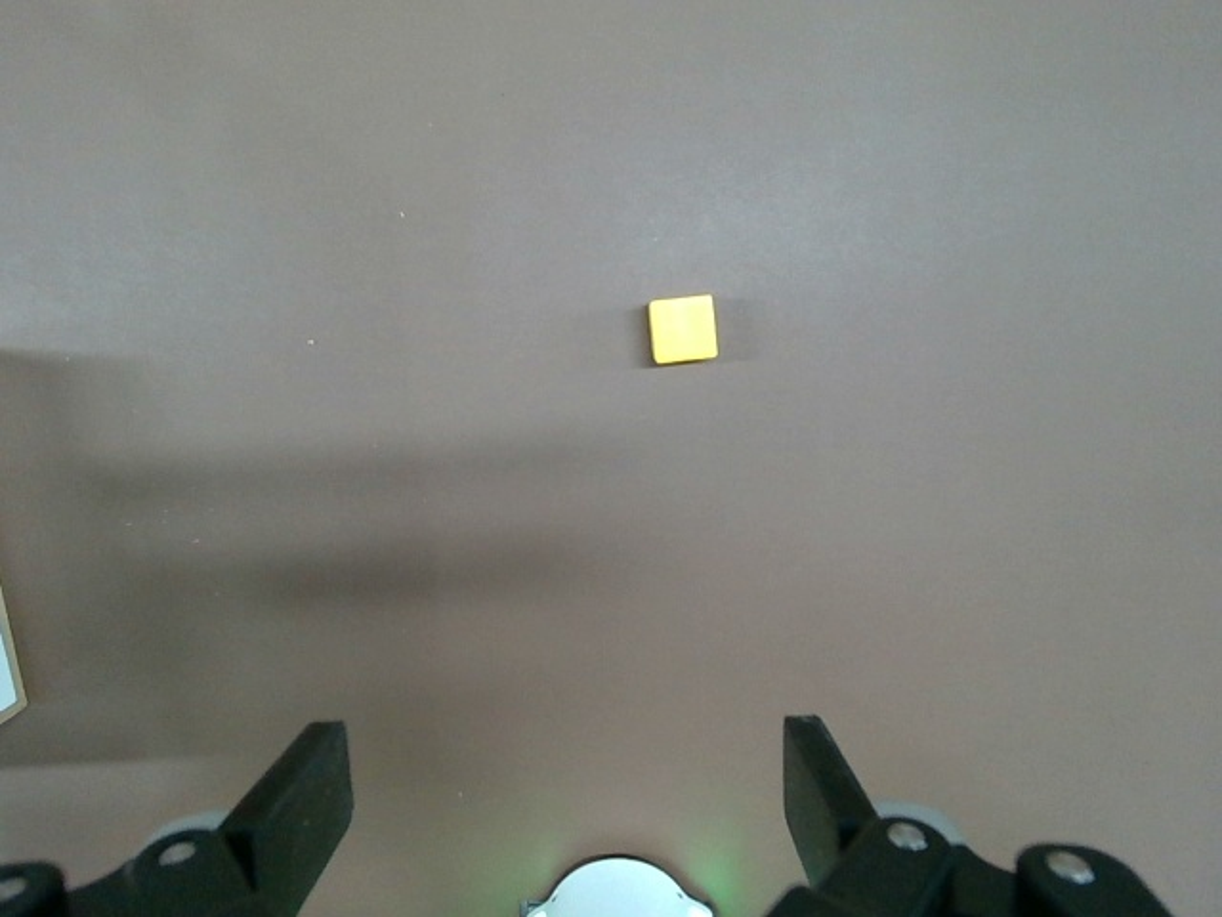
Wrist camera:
check: width of the block at (680, 323) < 100 millimeters?
Yes.

What's the distance to the block at (680, 323) from the camera position? (in mm)
598 millimeters.

